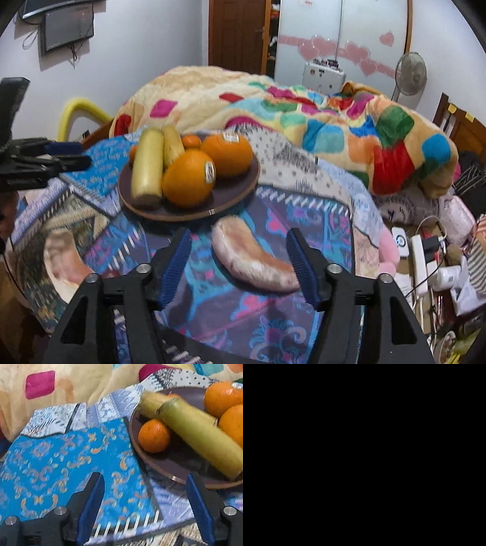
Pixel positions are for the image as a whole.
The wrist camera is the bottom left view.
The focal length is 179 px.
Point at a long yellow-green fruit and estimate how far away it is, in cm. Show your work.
Position in the image: (203, 435)
Edges: (193, 449), (213, 425)
Span in pixels = √((213 - 193)² + (449 - 425)²) = 31 px
Actual span ≈ 3.2 cm
Distance = focal length × actual span / span in pixels = 179 × 3.2 / 31 = 18.5 cm
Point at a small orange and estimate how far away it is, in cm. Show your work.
Position in the image: (154, 436)
Edges: (146, 451), (162, 422)
Span in pixels = √((162 - 146)² + (451 - 422)²) = 33 px
Actual span ≈ 3.6 cm
Distance = focal length × actual span / span in pixels = 179 × 3.6 / 33 = 19.5 cm
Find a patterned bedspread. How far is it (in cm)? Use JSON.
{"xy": [64, 458], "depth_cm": 20.8}
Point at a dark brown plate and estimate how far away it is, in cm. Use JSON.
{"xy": [174, 464], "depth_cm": 19.7}
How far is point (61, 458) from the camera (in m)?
0.208
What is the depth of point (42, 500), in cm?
16.8
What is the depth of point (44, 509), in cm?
16.0
